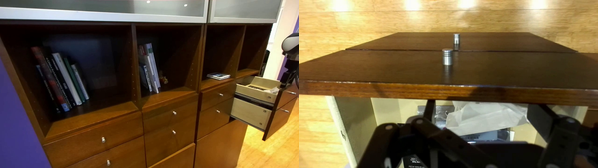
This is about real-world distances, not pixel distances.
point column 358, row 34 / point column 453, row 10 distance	28.3 inches.
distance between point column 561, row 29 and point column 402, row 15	41.5 inches.
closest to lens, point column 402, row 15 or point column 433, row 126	Point column 433, row 126.
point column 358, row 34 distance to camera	49.5 inches.
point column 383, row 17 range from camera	46.9 inches.
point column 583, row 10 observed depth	41.4 inches.
